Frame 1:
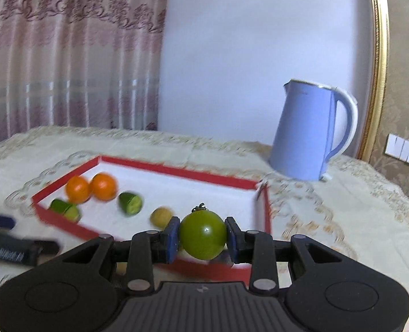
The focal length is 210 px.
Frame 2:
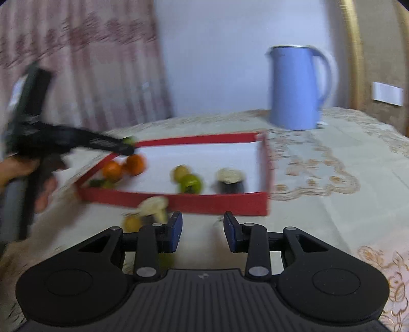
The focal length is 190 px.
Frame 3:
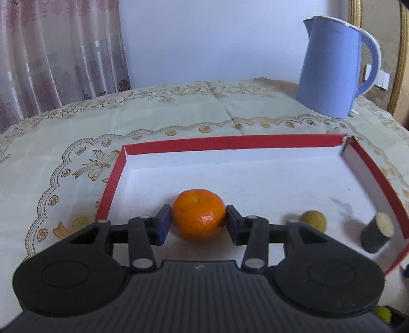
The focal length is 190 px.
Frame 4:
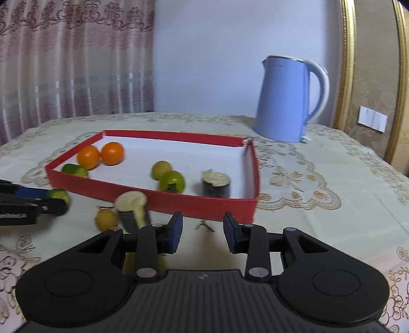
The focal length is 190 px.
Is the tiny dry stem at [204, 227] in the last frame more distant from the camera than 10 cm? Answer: Yes.
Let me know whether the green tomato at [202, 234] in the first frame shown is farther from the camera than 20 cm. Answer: No.
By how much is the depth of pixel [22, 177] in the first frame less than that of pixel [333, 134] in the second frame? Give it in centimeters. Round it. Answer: 7
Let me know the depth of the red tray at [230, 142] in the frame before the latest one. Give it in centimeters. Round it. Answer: 22
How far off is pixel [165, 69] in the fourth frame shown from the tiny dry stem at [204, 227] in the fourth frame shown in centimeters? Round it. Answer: 130
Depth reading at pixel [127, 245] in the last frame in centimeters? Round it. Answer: 8
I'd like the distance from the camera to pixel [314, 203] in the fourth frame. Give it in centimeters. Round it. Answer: 24
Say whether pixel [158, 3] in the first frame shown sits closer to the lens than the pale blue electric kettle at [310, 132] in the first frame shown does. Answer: No.
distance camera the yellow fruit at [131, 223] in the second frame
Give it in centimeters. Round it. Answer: 20
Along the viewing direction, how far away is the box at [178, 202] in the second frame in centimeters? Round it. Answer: 23
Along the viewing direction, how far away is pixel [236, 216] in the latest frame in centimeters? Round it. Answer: 20
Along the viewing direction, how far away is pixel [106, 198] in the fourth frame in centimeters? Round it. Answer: 22
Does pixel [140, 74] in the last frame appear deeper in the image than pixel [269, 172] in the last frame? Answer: Yes.
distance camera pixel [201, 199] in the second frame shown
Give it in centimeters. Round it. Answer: 22
